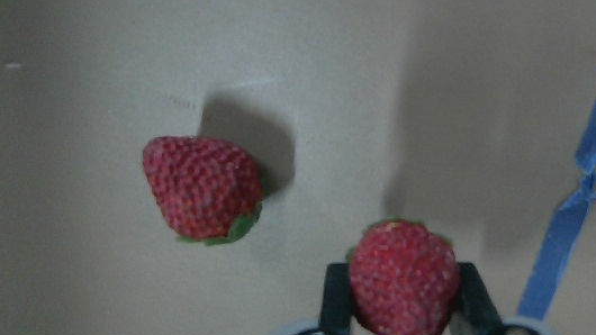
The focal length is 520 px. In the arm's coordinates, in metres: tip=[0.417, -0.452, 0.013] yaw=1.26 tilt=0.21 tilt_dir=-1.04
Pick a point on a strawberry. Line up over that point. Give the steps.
Strawberry: pixel (403, 264)
Where the gripper would land: (401, 296)
Offset right in the image ≈ 0.002 m
Offset up in the image ≈ 0.023 m
Image right, in the arm's axes = (cos(yaw), sin(yaw)) = (cos(1.26), sin(1.26)) = (0.306, 0.952)
Image up, in the arm's axes = (-sin(yaw), cos(yaw)) = (-0.952, 0.306)
Move = offset right * image right + offset up * image up = 0.002 * (0.306, 0.952) + 0.023 * (-0.952, 0.306) = (-0.021, 0.009) m
Target = tip + move = (0.417, -0.452) + (-0.021, 0.009) = (0.396, -0.443) m
Distance to move = sqrt((-0.021)^2 + 0.009^2) = 0.023 m
Lined up to begin with (within 0.02 m)? 0.023 >= 0.02, so no
